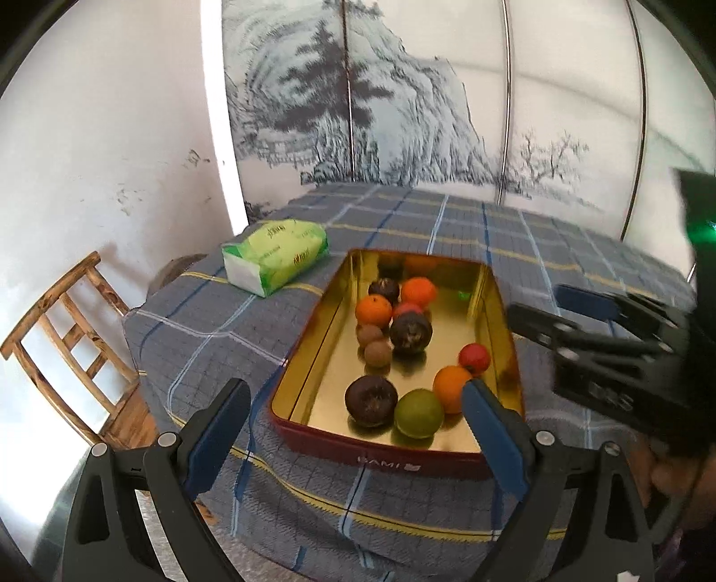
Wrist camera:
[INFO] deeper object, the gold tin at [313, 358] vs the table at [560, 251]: the table
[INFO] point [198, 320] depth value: 31.2 cm
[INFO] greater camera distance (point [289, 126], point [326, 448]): point [289, 126]
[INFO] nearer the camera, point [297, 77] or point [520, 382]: point [520, 382]
